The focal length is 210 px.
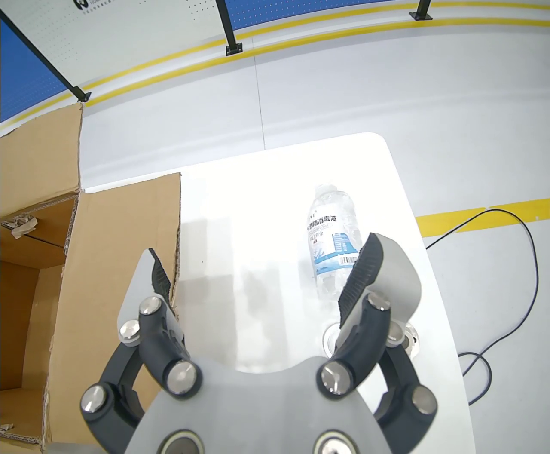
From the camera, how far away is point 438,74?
1.179 m

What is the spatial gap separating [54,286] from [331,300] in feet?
1.659

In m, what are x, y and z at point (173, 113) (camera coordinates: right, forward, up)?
(-0.702, 1.442, 0.869)

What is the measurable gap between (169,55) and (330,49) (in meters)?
1.295

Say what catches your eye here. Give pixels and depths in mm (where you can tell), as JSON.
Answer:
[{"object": "black cable", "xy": [537, 266]}, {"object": "bottle", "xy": [331, 238], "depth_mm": 255}, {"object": "box", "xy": [38, 258]}]

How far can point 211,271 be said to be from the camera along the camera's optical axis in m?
0.335

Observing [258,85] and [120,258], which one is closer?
[120,258]

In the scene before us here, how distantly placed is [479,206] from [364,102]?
813mm

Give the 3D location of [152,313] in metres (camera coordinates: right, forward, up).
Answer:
(-0.045, 0.080, -0.030)

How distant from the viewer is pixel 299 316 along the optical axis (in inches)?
11.48

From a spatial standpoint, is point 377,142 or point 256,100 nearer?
point 377,142

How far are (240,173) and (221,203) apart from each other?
0.222 ft

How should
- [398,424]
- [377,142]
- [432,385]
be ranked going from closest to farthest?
[398,424] < [432,385] < [377,142]

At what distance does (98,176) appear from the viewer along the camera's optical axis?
1.346m

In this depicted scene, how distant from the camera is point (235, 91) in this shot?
55.64 inches

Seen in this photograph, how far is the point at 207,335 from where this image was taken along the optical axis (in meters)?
0.305

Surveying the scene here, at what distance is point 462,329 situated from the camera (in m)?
0.689

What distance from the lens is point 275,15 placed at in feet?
4.608
